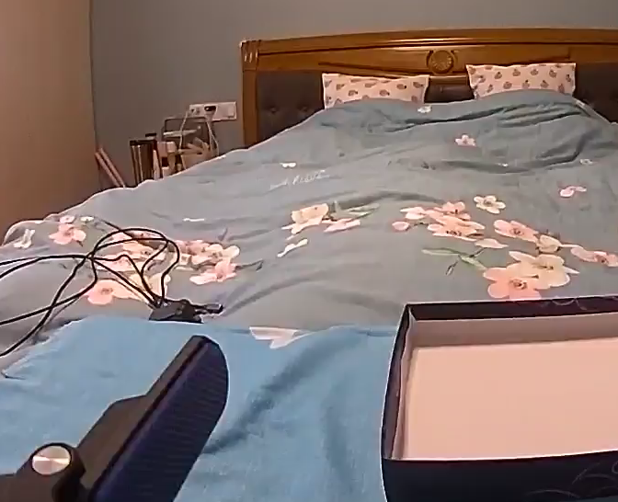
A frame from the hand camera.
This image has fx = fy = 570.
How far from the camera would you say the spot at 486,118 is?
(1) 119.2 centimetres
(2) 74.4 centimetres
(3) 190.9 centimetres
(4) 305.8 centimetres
(3)
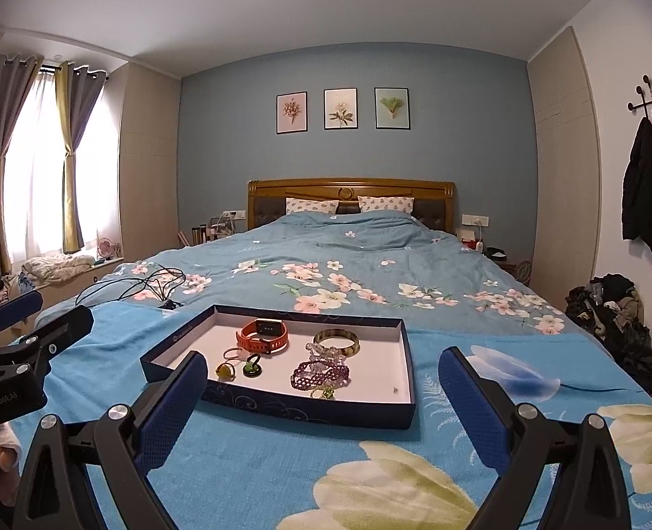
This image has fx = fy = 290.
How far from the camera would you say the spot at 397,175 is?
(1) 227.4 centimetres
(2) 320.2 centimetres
(1)
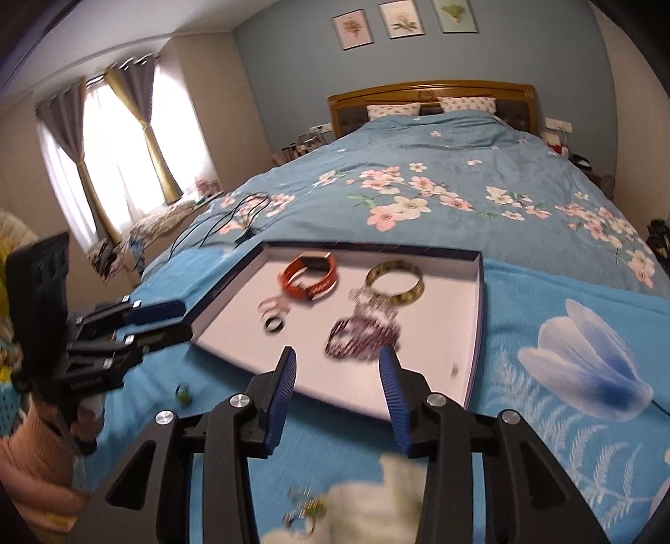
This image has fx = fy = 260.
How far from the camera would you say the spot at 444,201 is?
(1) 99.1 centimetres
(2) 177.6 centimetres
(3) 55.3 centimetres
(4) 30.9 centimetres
(3)
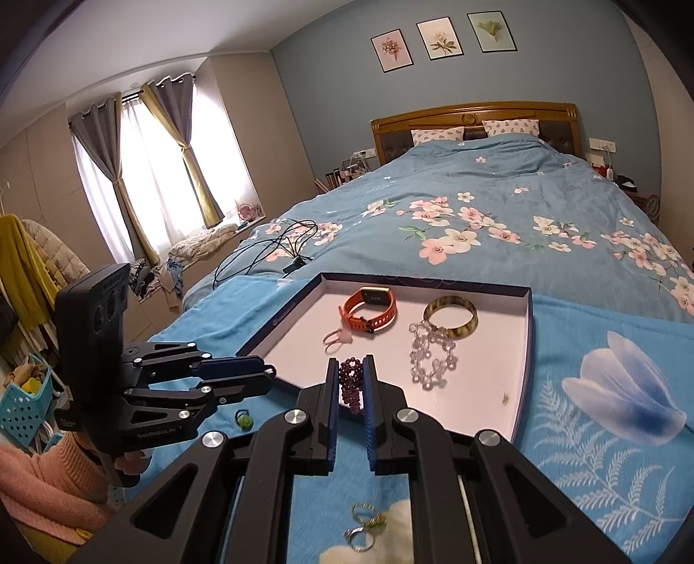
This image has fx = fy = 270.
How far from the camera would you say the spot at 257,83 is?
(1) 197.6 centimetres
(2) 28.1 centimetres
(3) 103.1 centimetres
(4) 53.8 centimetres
(1)
